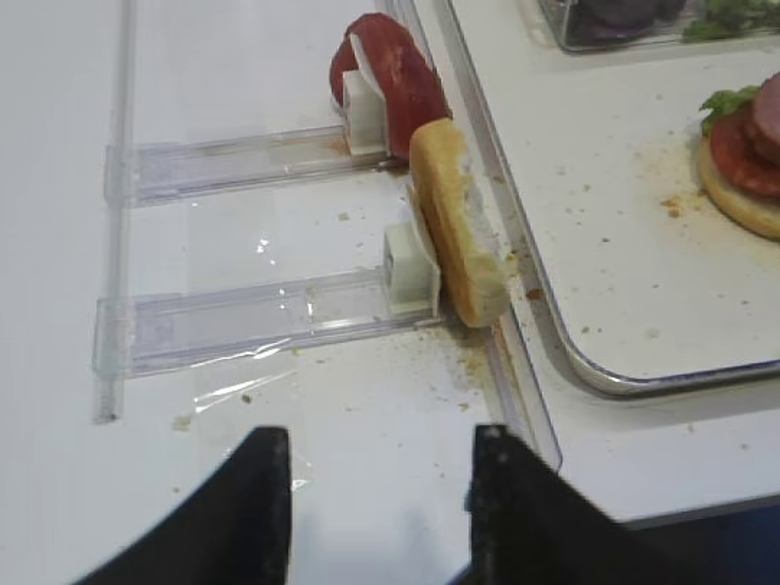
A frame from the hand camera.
**Question:** On which side, left or right, of the fingers is the reddish slice at (747, 172)?
A. left B. right
**Answer:** B

**Question:** Would the gripper still be short of the reddish slice at (747, 172) after advancing 10 centimetres in the direction it points?
A. Yes B. No
**Answer:** A

